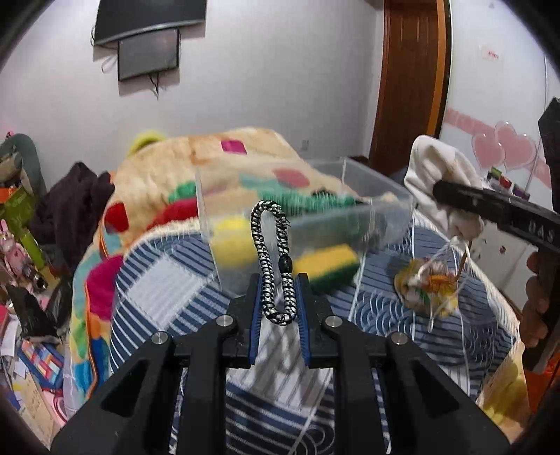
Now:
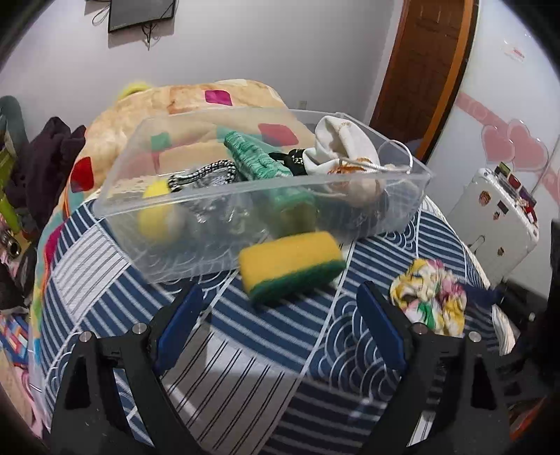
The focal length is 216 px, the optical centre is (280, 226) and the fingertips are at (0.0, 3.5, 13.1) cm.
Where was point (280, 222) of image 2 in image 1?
[316, 242]
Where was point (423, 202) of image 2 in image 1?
[415, 220]
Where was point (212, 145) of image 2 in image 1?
[245, 191]
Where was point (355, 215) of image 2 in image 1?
[363, 234]
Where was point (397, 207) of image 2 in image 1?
[394, 226]
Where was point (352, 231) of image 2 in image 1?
[362, 245]
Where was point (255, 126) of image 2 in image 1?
[270, 171]
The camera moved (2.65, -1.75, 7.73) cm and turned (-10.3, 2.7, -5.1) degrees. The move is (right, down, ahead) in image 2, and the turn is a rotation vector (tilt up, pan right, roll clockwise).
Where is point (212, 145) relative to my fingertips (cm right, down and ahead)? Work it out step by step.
Same point in image 1: (245, 191)
Lens distortion: too large to triangulate
Depth ≈ 23.4 cm
Right of the camera ≈ -8.1 cm
Down from the camera ≈ -9.7 cm
From the fingertips = (right, down, depth) - fingertips = (-8.1, -9.7, 23.4) - (0.0, 3.5, 13.1) = (-8.1, -13.2, 10.3) cm
Is that point where the fingertips would close? no
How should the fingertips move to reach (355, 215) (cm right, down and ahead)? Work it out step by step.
Same point in image 1: (363, 234)
Lens distortion: too large to triangulate
Depth ≈ 15.5 cm
Right of the camera ≈ 5.6 cm
Down from the camera ≈ -0.8 cm
From the fingertips = (right, down, depth) - fingertips = (5.6, -0.8, 15.5) - (0.0, 3.5, 13.1) = (5.6, -4.3, 2.4) cm
Is that point where the fingertips would close? no
